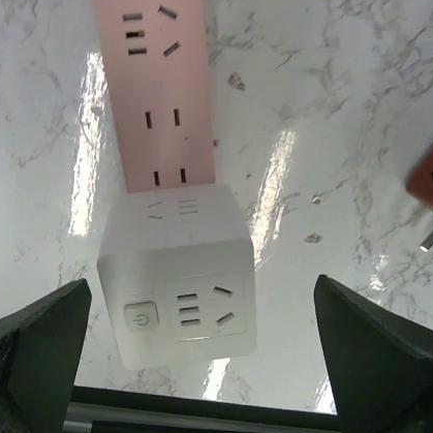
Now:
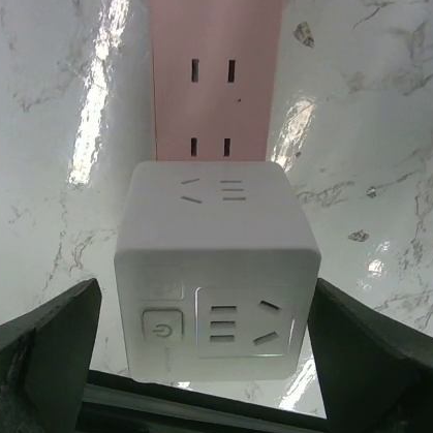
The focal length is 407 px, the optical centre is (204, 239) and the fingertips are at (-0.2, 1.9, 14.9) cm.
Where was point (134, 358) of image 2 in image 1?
[123, 349]
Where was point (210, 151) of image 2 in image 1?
[170, 180]
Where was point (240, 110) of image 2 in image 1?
[188, 145]
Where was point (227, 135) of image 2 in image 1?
[182, 166]
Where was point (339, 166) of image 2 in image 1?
[284, 182]
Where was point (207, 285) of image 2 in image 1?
[170, 278]
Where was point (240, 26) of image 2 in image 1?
[177, 84]
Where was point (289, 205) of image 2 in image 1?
[231, 210]
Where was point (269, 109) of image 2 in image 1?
[211, 142]
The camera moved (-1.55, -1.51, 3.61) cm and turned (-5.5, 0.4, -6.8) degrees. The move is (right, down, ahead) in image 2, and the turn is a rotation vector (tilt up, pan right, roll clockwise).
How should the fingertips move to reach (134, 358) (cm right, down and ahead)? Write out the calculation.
In image 1: (123, 349)
Lens distortion: small
Without the rotation = (123, 349) rotated by (5.5, -0.4, 6.8) degrees = (112, 298)
Parallax in y = 298 − 358 = -60 px
Pixels from centre = 298 − 239 = 59 px
Depth = (focal length × move down − pixels from centre × move ahead) / parallax = (407 × (-1.51) − 59 × 3.61) / (-60) = (-614.57 − 212.99) / (-60) = -827.56 / (-60) = 13.8 cm
Right of the camera = (x − centre x) × depth / focal length = (134 − 204) × 13.8 / 407 = -2.4 cm
Down from the camera = (y − centre y) × depth / focal length = (358 − 239) × 13.8 / 407 = 4.0 cm
From the fingertips = (right, down, depth) − fingertips = (-2.4, 4.0, 13.8) − (-0.2, 1.9, 14.9) = (-2.2, 2.1, -1.1) cm
Between the fingers? maybe
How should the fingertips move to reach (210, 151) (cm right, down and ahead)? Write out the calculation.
In image 1: (170, 180)
Lens distortion: small
Without the rotation = (170, 180) rotated by (5.5, -0.4, 6.8) degrees = (176, 136)
Parallax in x = 176 − 210 = -34 px
Pixels from centre = 176 − 204 = -28 px
Depth = (focal length × move right − pixels from centre × move ahead) / parallax = (407 × (-1.55) − (-28) × 3.61) / (-34) = (-630.85 − (-101.08)) / (-34) = -529.77 / (-34) = 15.6 cm
Right of the camera = (x − centre x) × depth / focal length = (210 − 204) × 15.6 / 407 = 0.2 cm
Down from the camera = (y − centre y) × depth / focal length = (151 − 239) × 15.6 / 407 = -3.4 cm
From the fingertips = (right, down, depth) − fingertips = (0.2, -3.4, 15.6) − (-0.2, 1.9, 14.9) = (0.4, -5.3, 0.7) cm
Between the fingers? no
